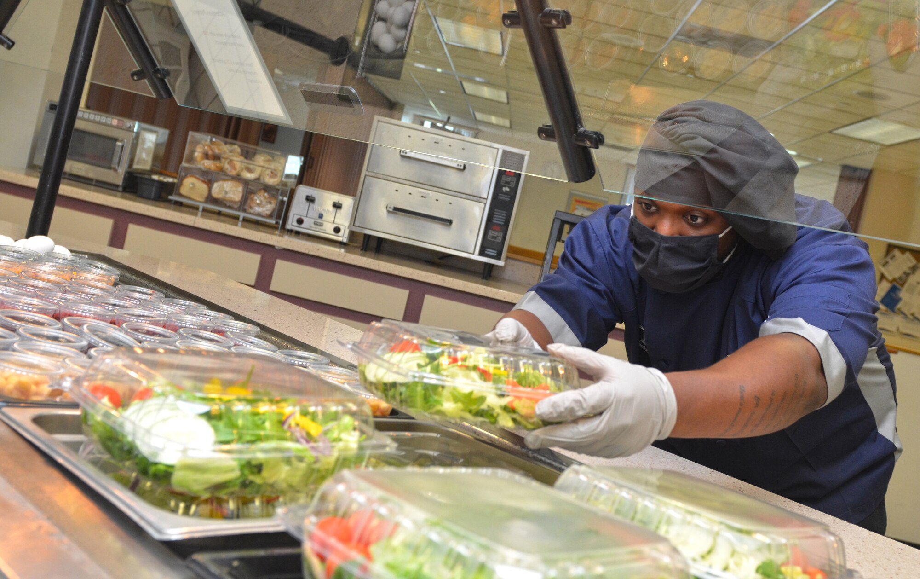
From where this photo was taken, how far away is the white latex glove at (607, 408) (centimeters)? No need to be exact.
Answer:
104
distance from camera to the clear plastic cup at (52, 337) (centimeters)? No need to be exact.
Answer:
109
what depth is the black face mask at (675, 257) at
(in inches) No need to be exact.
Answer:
56
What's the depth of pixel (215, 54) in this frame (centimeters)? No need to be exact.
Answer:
147
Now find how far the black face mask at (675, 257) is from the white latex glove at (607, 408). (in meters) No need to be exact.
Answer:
0.44
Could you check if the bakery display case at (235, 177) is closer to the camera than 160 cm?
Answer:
No
